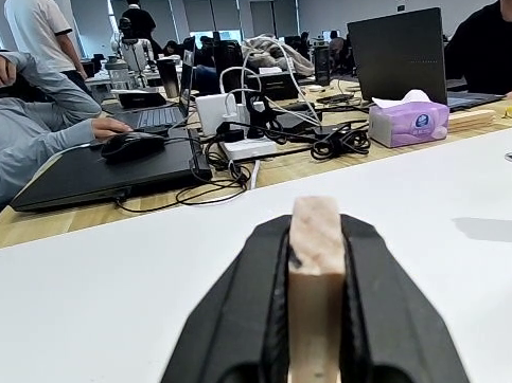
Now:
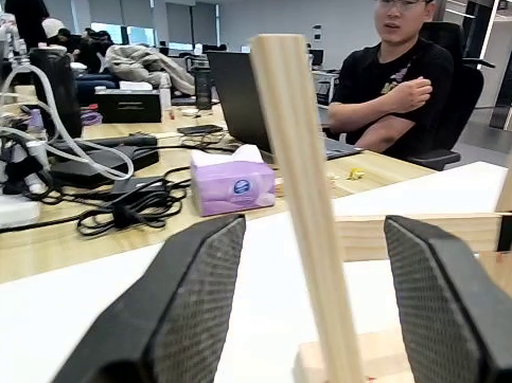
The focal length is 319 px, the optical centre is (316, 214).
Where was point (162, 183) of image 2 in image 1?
[348, 128]
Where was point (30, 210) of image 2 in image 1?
[273, 146]
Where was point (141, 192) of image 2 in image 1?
[339, 132]
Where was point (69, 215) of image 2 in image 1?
[297, 148]
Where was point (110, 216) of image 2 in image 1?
[328, 148]
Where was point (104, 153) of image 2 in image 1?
[293, 114]
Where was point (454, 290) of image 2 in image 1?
on the gripper
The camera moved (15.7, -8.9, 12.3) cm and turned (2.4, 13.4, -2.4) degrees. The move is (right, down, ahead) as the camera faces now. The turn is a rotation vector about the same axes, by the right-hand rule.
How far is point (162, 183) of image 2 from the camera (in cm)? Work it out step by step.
Same point in image 1: (348, 128)
Lens distortion: small
Corrected for the turn = (348, 128) rotated by (-2.4, -13.4, 2.4) degrees = (276, 142)
Disparity in x = 276 - 162 = 114 px
Pixels from centre = 276 - 316 = -40 px
Depth = (focal length * move right - pixels from centre * move ahead) / disparity = (319 * 15.7 - (-40) * 12.3) / 114 = (5008.3 - (-492)) / 114 = 5500.3 / 114 = 48.2 cm
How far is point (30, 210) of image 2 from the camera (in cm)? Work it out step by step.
Same point in image 1: (273, 146)
Lens distortion: small
Corrected for the turn = (273, 146) rotated by (-2.4, -13.4, 2.4) degrees = (197, 153)
Disparity in x = 197 - 30 = 167 px
Pixels from centre = 197 - 316 = -119 px
Depth = (focal length * move right - pixels from centre * move ahead) / disparity = (319 * 15.7 - (-119) * 12.3) / 167 = (5008.3 - (-1463.7)) / 167 = 6472 / 167 = 38.8 cm
